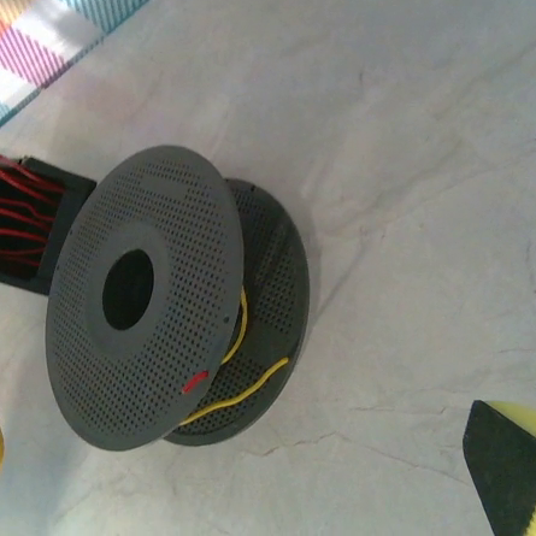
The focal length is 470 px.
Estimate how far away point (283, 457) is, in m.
0.277
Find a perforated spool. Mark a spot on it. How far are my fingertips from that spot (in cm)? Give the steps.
Where the fingertips would meet: pixel (233, 427), depth ~ 9.3 cm
Perforated spool: pixel (165, 205), depth ~ 30.3 cm
Forward = object depth - fingertip depth = 30.3 - 9.3 = 21.0 cm
Right of the fingertips ~ -4.0 cm
Down from the fingertips ~ -6.3 cm
Distance = sqrt(forward**2 + right**2 + down**2) = sqrt(21.0**2 + (-4.0)**2 + (-6.3)**2) = 22.3 cm
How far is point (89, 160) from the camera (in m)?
0.534
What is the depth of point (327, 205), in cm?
30.2
